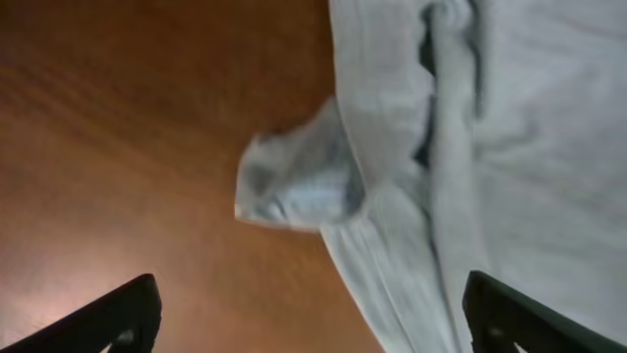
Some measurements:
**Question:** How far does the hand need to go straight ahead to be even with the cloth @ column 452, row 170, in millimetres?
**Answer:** About 68 mm along the axis.

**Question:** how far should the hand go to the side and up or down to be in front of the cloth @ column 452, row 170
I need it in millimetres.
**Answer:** Roughly 67 mm right and 8 mm up.

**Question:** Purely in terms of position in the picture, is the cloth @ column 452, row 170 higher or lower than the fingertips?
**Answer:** The cloth @ column 452, row 170 is higher in the picture.

